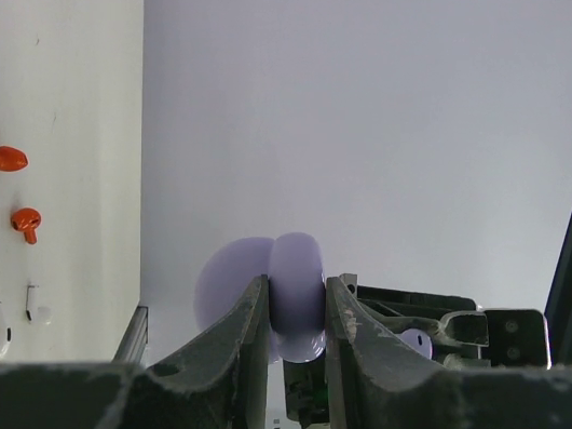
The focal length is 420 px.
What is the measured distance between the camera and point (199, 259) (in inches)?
32.13

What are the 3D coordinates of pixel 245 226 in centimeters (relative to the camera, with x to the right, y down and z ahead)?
(-7.7, 2.3, 81.3)

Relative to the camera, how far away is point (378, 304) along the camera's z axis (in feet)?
0.791

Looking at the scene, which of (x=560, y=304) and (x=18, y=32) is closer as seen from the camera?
(x=18, y=32)

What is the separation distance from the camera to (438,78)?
0.793 m

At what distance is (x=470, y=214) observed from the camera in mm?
867

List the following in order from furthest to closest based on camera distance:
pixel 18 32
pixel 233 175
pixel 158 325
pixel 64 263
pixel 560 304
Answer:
pixel 560 304
pixel 158 325
pixel 233 175
pixel 64 263
pixel 18 32

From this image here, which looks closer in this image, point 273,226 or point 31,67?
point 31,67

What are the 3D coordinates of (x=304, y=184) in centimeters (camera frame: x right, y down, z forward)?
(3.7, -5.7, 80.8)

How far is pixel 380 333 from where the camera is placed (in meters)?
0.092

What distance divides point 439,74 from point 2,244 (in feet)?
2.500

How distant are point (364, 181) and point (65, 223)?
577mm

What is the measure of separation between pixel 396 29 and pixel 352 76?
115 mm

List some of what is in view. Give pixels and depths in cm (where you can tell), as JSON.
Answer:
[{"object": "lilac case", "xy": [295, 292], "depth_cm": 13.7}, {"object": "lilac earbud", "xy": [417, 343]}]

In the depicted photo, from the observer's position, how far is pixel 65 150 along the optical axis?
35.2 cm

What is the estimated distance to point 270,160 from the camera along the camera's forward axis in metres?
0.789

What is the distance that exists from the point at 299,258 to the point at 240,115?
65.5 centimetres

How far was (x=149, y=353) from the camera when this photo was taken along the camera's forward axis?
0.852 metres
